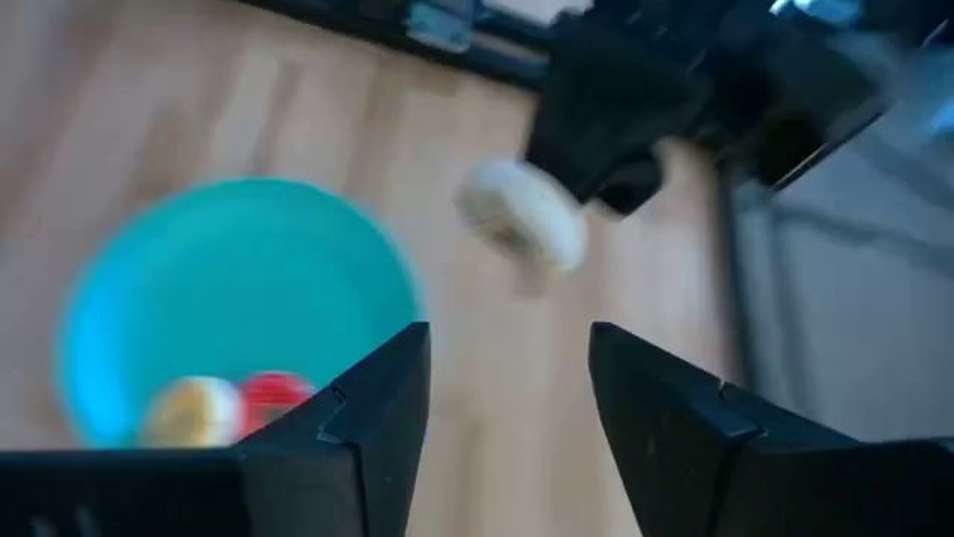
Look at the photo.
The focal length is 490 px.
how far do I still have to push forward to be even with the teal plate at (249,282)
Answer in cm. ~19.8 cm
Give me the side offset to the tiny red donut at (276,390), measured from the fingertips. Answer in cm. Left: 12.9 cm
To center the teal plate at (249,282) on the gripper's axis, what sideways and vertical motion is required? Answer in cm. Left: 15.9 cm / down: 6.7 cm
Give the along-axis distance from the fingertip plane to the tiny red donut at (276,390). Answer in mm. ~147 mm
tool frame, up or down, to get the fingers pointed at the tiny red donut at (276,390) Down
